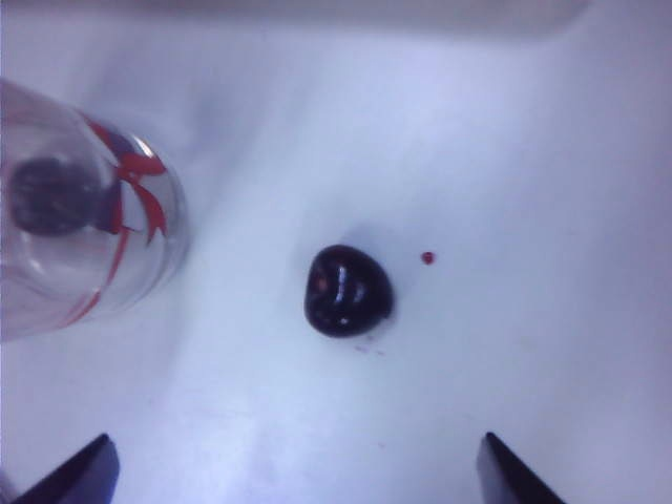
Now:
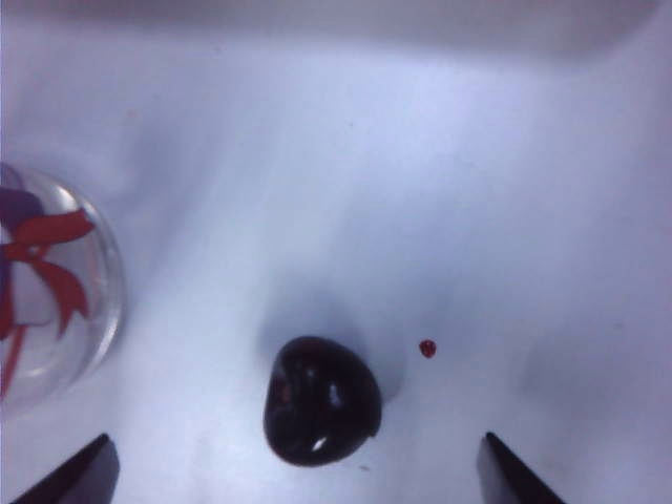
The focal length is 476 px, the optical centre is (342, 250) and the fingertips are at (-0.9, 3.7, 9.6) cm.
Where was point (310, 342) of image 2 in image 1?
[340, 248]
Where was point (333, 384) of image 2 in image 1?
[357, 280]
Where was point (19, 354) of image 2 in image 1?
[124, 249]
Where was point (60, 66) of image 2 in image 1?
[136, 47]
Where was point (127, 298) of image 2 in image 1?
[191, 228]
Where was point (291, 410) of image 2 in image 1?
[325, 295]
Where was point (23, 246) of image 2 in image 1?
[126, 170]
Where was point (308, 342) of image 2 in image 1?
[338, 248]
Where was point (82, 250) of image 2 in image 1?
[160, 184]
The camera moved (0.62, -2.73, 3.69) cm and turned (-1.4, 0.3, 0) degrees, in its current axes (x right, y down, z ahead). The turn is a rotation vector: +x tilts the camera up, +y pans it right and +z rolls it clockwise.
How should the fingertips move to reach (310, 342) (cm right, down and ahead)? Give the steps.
Match in image 1: (340, 248)
Lens distortion: small
Without the rotation = (340, 248) rotated by (1.4, -0.3, 0) degrees = (338, 236)
Shift in y = 236 - 342 = -106 px
Pixels from centre = 236 - 250 = -14 px
Depth = (focal length · move down - pixels from centre · move ahead) / shift = (476 · (-2.73) - (-14) · 3.69) / (-106) = (-1299.48 - (-51.66)) / (-106) = -1247.82 / (-106) = 11.8 cm
Right of the camera = (x - centre x) · depth / focal length = (310 - 342) · 11.8 / 476 = -0.8 cm
Down from the camera = (y - centre y) · depth / focal length = (342 - 250) · 11.8 / 476 = 2.3 cm
From the fingertips = (right, down, depth) - fingertips = (-0.8, 2.3, 11.8) - (-0.9, 3.7, 9.6) = (0.1, -1.4, 2.2) cm
Between the fingers? no
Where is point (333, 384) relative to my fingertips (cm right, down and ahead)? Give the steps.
Match in image 1: (357, 280)
Lens distortion: small
Without the rotation = (357, 280) rotated by (1.4, -0.3, 0) degrees = (354, 268)
Shift in y = 268 - 384 = -116 px
Pixels from centre = 268 - 250 = 18 px
Depth = (focal length · move down - pixels from centre · move ahead) / shift = (476 · (-2.73) - 18 · 3.69) / (-116) = (-1299.48 - 66.42) / (-116) = -1365.9 / (-116) = 11.8 cm
Right of the camera = (x - centre x) · depth / focal length = (333 - 342) · 11.8 / 476 = -0.2 cm
Down from the camera = (y - centre y) · depth / focal length = (384 - 250) · 11.8 / 476 = 3.3 cm
From the fingertips = (right, down, depth) - fingertips = (-0.2, 3.3, 11.8) - (-0.9, 3.7, 9.6) = (0.7, -0.4, 2.2) cm
Between the fingers? no
